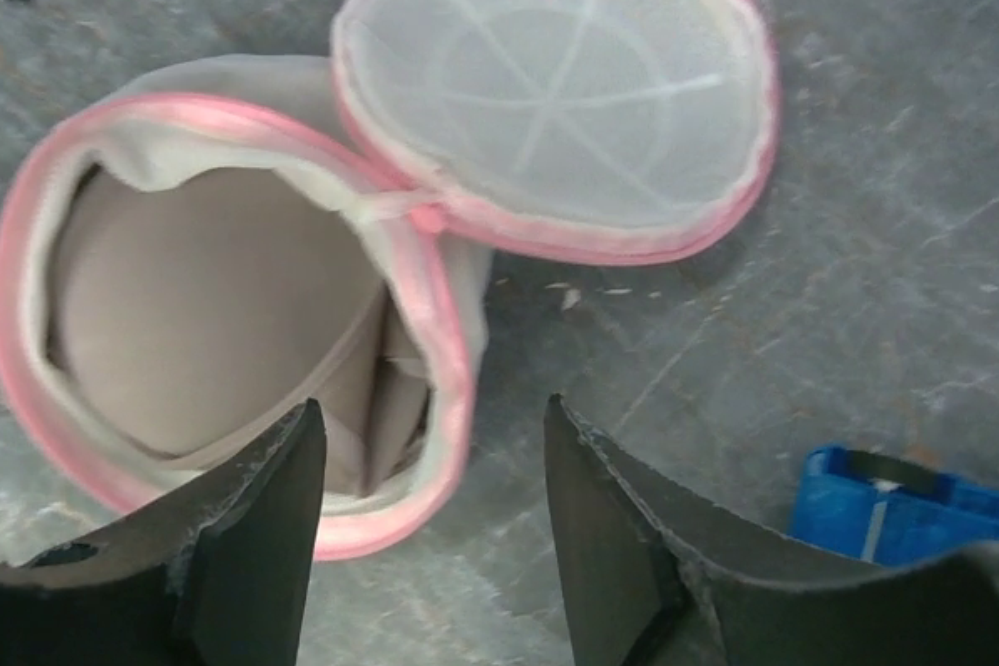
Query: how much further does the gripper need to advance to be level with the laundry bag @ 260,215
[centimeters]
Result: about 9.5 cm
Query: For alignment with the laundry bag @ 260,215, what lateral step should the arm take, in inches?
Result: left by 2.2 in
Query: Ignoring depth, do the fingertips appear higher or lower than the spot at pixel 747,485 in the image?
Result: higher
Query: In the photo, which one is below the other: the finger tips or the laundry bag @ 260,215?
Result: the finger tips
